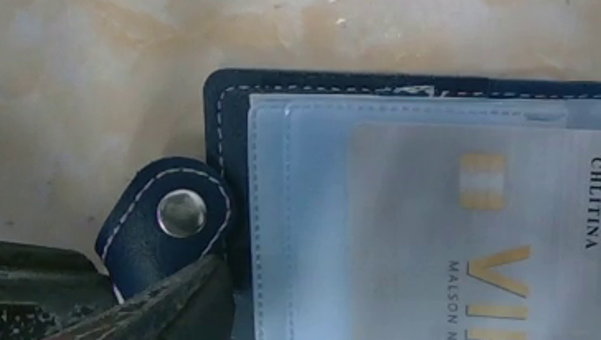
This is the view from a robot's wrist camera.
What's the camera depth reading for the VIP credit card at (486, 316)?
Answer: 14.4 cm
Looking at this photo, what's the depth of the card holder at (227, 118)?
Answer: 15.2 cm
Find the distance between the surface at (340, 154) and the camera.
Answer: 14.7 cm
The card holder at (227, 118) to the VIP credit card at (486, 316), how far?
Answer: 6.7 cm
How far is the surface at (385, 0) from where the picture was taken?
Answer: 14.1 cm
Would you say the surface at (250, 245) is behind the surface at (573, 111), depth-wise, from the camera's view?
Answer: yes
How far does the surface at (370, 151) lie from the point of view of this shot?
Answer: 14.5 cm
